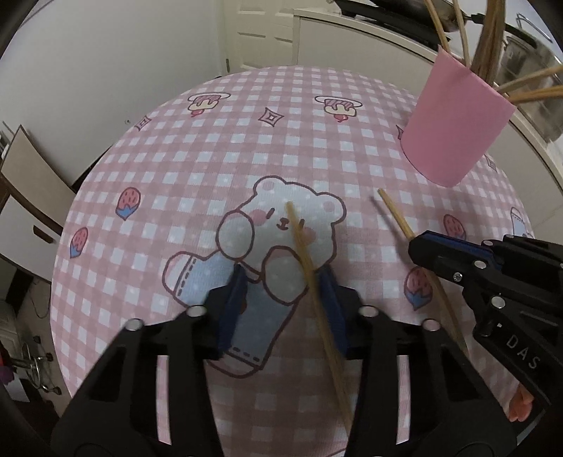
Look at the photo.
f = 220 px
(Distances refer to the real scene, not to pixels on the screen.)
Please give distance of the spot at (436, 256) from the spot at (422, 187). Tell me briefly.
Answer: 3.5 inches
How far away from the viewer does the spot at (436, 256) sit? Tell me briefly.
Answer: Estimated at 3.7 inches.
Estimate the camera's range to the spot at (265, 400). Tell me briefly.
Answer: About 3.4 inches.
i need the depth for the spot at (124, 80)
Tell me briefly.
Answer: Somewhere near 32.5 inches.
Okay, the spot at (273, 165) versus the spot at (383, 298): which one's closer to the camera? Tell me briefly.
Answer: It looks like the spot at (383, 298) is nearer.
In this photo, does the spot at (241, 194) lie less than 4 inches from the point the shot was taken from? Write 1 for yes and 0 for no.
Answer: 0
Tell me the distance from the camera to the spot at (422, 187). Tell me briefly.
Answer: 6.3 inches.
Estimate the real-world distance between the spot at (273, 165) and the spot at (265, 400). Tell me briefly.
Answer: Roughly 6.3 inches.
